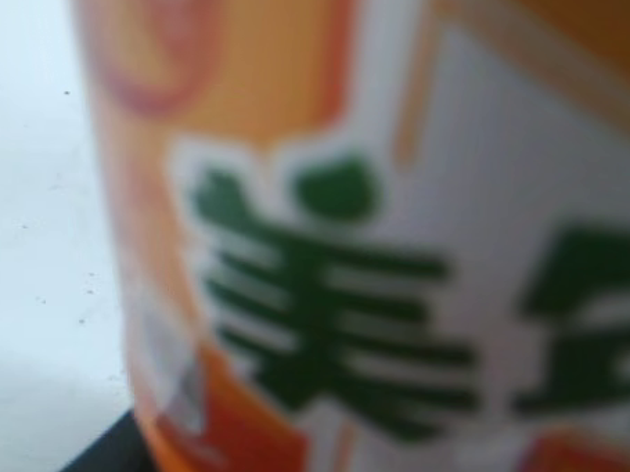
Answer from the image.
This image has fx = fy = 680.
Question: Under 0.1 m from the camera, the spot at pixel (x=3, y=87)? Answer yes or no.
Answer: No

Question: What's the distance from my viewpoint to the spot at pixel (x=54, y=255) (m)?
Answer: Estimated at 0.220 m.

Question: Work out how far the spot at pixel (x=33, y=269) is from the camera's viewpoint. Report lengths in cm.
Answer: Roughly 21.6 cm from the viewpoint.

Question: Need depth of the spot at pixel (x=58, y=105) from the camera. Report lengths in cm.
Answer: It's roughly 27.1 cm from the lens.

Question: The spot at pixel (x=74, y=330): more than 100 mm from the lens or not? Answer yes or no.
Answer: Yes

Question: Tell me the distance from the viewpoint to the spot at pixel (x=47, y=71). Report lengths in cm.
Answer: The depth is 28.6 cm.

